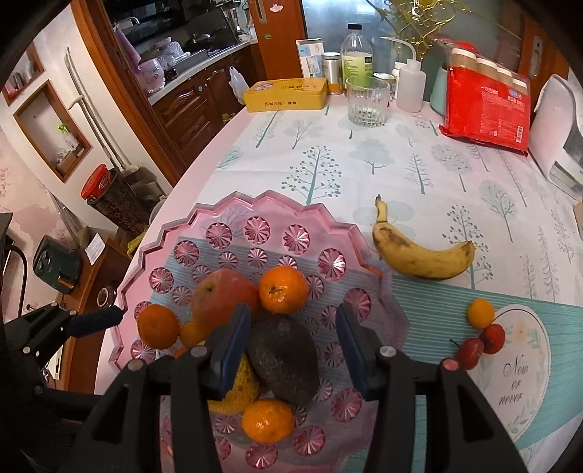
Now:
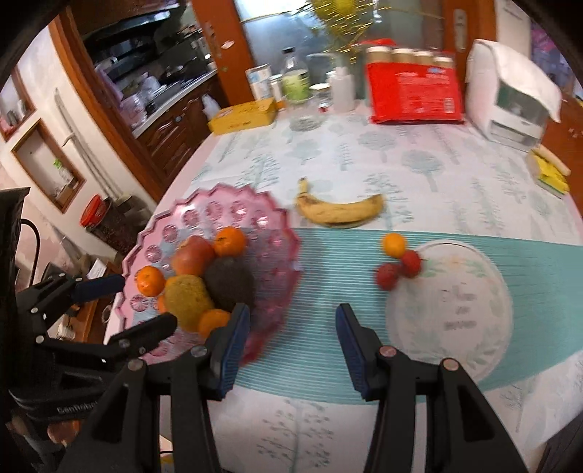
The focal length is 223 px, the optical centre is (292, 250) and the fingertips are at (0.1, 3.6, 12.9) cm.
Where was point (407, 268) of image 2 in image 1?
[490, 343]
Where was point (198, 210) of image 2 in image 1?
[230, 225]
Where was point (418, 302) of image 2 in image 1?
[485, 376]
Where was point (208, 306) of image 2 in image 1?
[254, 395]
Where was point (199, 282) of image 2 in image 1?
[241, 361]
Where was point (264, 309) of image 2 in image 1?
[331, 400]
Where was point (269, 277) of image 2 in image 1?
[343, 353]
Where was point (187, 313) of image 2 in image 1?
[228, 409]
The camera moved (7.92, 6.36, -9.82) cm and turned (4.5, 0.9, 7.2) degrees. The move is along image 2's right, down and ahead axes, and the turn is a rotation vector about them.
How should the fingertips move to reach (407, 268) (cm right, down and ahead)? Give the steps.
Same point in image 1: (490, 343)
Lens distortion: too large to triangulate
Depth by eye ≈ 23.9 cm
Right of the camera ≈ 13.7 cm
Down from the camera ≈ 2.1 cm
Offset = (right, down, depth) - fingertips = (13.7, 2.1, 23.9) - (0.1, 3.6, 12.9) = (13.6, -1.5, 11.0) cm
Would the fingertips close on that exact spot? no
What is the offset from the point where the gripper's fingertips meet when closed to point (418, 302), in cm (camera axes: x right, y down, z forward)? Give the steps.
Same point in image 1: (485, 376)
Lens distortion: too large to triangulate
Depth by eye ≈ 24.0 cm
Right of the camera ≈ 15.6 cm
Down from the camera ≈ 6.4 cm
Offset = (right, down, depth) - fingertips = (15.6, 6.4, 24.0) - (0.1, 3.6, 12.9) = (15.5, 2.8, 11.1) cm
Would the fingertips close on that exact spot? no
